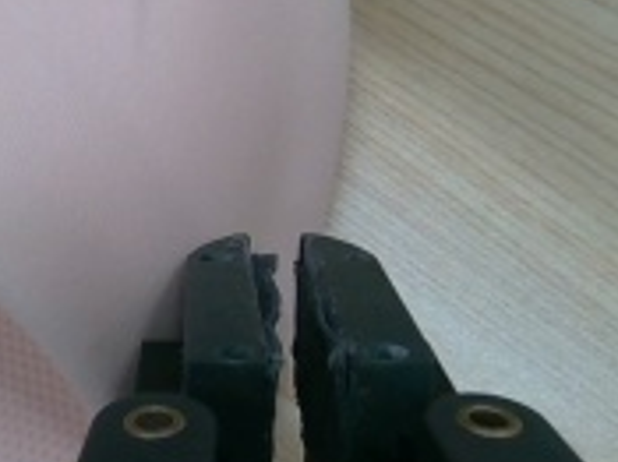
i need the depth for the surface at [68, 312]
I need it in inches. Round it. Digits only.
3
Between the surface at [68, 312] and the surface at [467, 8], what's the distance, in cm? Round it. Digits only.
12
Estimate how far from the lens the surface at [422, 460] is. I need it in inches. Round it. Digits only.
3
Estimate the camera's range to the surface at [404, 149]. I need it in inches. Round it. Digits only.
6
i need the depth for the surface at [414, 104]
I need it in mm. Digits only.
161
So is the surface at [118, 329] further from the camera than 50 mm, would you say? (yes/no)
Yes.
